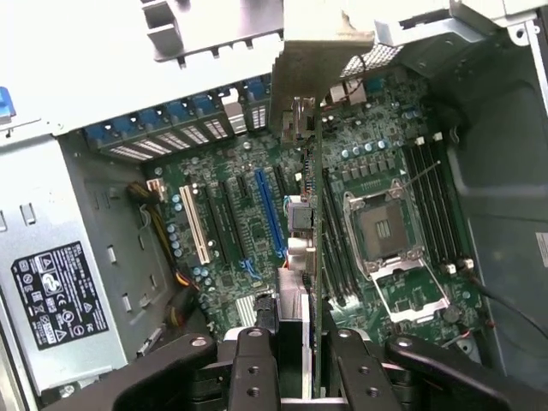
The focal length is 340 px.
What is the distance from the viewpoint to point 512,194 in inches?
11.56

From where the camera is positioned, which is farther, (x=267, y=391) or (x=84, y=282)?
(x=84, y=282)

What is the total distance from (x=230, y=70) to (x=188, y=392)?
0.189 meters

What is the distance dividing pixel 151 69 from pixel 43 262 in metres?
0.251

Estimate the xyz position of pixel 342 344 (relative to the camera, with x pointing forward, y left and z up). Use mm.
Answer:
(102, -21, -41)

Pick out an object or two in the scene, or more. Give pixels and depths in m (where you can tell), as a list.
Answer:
- motherboard (241, 232): 0.371 m
- gpu (316, 223)
- CPU socket (381, 232): 0.376 m

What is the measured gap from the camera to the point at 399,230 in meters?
0.375

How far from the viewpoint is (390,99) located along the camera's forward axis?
37.1 centimetres

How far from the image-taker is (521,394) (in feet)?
0.250

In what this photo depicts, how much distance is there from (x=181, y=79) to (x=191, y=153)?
0.155 meters

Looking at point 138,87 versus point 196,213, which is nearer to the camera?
point 138,87

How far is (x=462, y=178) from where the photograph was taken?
1.203ft

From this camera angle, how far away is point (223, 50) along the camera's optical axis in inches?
15.12

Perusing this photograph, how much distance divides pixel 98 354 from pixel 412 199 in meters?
0.331

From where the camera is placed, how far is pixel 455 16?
0.235m

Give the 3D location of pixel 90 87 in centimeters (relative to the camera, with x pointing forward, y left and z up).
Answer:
(37.9, 20.8, 13.9)

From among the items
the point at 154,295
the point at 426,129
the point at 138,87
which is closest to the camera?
the point at 138,87

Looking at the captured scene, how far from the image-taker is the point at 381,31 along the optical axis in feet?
0.748
